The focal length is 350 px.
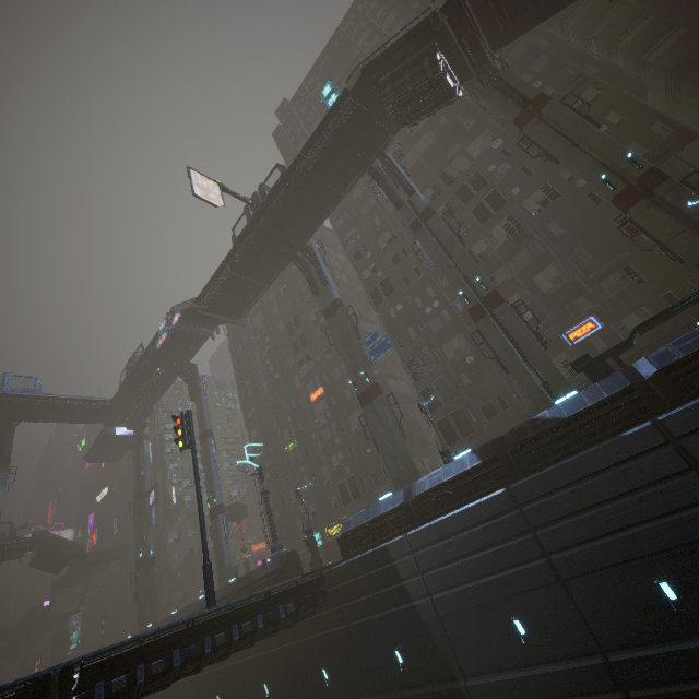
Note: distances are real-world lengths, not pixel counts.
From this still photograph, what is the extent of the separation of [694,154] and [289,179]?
2674cm

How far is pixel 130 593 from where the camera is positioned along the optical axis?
61.3 meters

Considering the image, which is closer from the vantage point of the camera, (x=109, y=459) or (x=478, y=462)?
(x=478, y=462)

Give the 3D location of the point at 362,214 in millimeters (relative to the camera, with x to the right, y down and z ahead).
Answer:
(1484, -15932, 41281)

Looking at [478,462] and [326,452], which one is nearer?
[478,462]

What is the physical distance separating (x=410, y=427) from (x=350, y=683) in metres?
21.3

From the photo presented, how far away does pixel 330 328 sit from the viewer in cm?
3111

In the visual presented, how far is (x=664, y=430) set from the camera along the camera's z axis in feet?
41.0

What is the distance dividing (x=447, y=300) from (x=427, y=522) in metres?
19.7

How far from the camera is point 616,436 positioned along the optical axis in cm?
1335

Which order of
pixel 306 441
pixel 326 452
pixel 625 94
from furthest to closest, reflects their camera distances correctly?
pixel 306 441 > pixel 326 452 > pixel 625 94

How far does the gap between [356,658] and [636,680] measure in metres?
12.9

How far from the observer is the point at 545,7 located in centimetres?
2055

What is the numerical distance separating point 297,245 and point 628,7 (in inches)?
1287

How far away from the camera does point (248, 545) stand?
228ft

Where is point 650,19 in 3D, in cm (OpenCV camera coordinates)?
(2337, -2566, 2714)

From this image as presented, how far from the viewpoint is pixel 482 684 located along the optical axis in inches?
569

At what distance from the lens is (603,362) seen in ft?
54.7

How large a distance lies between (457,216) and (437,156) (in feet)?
30.6

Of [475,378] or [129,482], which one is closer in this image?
[475,378]

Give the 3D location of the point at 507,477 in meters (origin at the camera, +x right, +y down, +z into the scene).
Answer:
(7.12, 5.79, 15.77)

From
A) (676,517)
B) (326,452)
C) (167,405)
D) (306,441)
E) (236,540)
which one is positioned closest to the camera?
(676,517)

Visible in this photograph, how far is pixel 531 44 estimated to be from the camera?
29.0m
